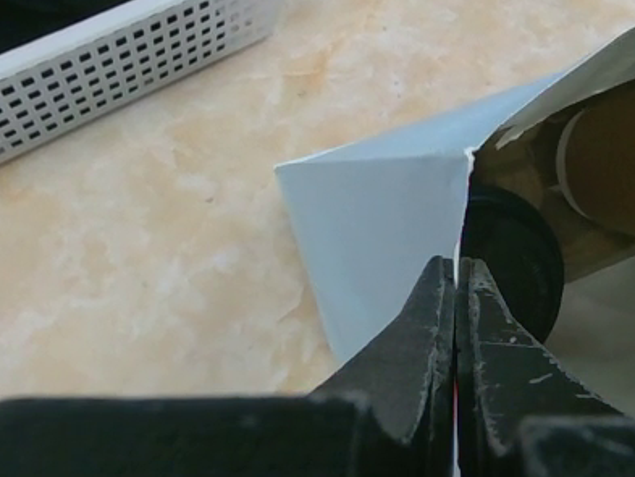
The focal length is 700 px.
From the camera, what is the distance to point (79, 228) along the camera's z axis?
0.446 m

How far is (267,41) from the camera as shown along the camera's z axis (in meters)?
0.515

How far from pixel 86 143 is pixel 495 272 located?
0.304 m

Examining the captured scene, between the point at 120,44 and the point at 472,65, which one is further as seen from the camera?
the point at 472,65

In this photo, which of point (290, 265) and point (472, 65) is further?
point (472, 65)

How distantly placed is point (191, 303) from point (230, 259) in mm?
33

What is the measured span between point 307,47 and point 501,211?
285 millimetres

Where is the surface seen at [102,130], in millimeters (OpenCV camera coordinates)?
(-135, -71, 480)

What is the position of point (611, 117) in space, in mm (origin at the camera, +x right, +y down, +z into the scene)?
(121, -50, 270)

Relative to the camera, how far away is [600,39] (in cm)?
50.5

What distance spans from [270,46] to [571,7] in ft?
0.784

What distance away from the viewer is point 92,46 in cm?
40.0

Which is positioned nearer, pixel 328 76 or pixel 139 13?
pixel 139 13

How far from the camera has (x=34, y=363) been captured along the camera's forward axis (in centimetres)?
40.6

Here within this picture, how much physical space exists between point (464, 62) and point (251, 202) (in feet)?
0.618

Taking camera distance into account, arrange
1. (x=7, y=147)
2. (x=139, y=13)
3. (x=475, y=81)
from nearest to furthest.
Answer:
(x=139, y=13), (x=7, y=147), (x=475, y=81)

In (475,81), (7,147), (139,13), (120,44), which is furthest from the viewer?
(475,81)

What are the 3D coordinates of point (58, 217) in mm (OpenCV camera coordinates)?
(-149, -14, 450)

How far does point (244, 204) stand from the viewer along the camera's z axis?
44.7 centimetres

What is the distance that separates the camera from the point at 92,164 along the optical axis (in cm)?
46.9

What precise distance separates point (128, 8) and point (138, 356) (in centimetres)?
18.5

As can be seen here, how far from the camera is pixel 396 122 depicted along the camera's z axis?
1.554ft

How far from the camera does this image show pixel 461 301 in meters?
0.119
